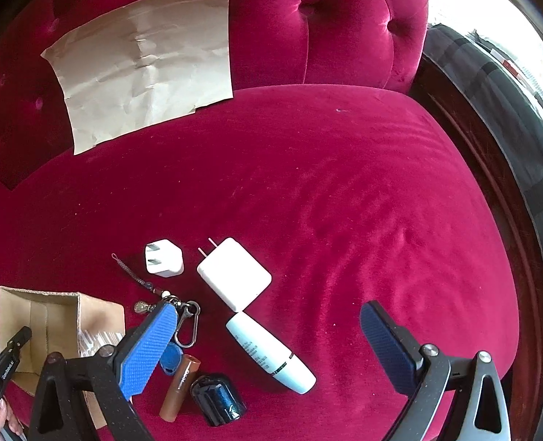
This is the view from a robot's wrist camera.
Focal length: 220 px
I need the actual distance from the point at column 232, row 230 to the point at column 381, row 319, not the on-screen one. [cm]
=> 16.1cm
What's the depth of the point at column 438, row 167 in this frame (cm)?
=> 26.3cm
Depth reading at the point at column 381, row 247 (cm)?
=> 21.1cm
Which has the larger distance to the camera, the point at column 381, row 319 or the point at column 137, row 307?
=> the point at column 137, row 307
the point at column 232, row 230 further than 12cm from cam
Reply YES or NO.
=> YES
